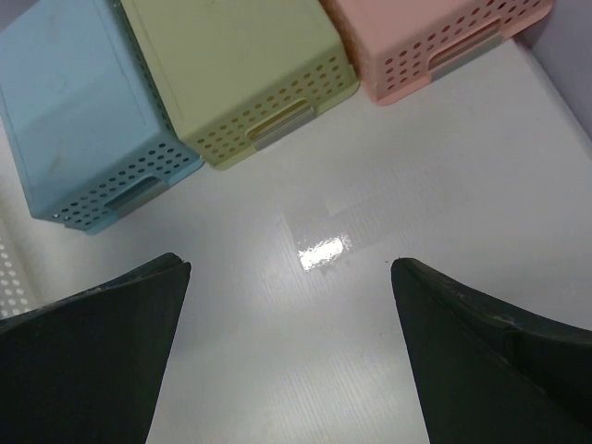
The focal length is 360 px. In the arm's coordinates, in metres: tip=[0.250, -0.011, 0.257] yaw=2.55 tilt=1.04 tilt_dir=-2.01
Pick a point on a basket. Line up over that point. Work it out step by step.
Basket: pixel (97, 148)
Where the gripper would land: (351, 270)
Gap right in the image ≈ -0.267 m
Gap up in the image ≈ 0.132 m
Image right, in the arm's axes = (cos(yaw), sin(yaw)) = (cos(2.55), sin(2.55)) = (-0.830, 0.558)
Image up, in the arm's axes = (-sin(yaw), cos(yaw)) = (-0.558, -0.830)
Move = gap right * image right + gap up * image up = -0.267 * (-0.830, 0.558) + 0.132 * (-0.558, -0.830) = (0.148, -0.259) m
Goal = tip + move = (0.250, -0.011) + (0.148, -0.259) = (0.398, -0.270) m
Distance to move = sqrt(0.148^2 + (-0.259)^2) = 0.298 m
Lined up before moving (within 0.02 m)? 0.298 >= 0.02, so no
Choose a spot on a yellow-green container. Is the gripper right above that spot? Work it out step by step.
Yellow-green container: pixel (245, 69)
Where the gripper would land: (351, 270)
Gap right in the image ≈ -0.093 m
Gap up in the image ≈ 0.200 m
Image right, in the arm's axes = (cos(yaw), sin(yaw)) = (cos(2.55), sin(2.55)) = (-0.830, 0.558)
Image up, in the arm's axes = (-sin(yaw), cos(yaw)) = (-0.558, -0.830)
Move = gap right * image right + gap up * image up = -0.093 * (-0.830, 0.558) + 0.200 * (-0.558, -0.830) = (-0.034, -0.218) m
Goal = tip + move = (0.250, -0.011) + (-0.034, -0.218) = (0.216, -0.229) m
Distance to move = sqrt((-0.034)^2 + (-0.218)^2) = 0.221 m
Lined up (within 0.02 m)? 0.221 >= 0.02, so no
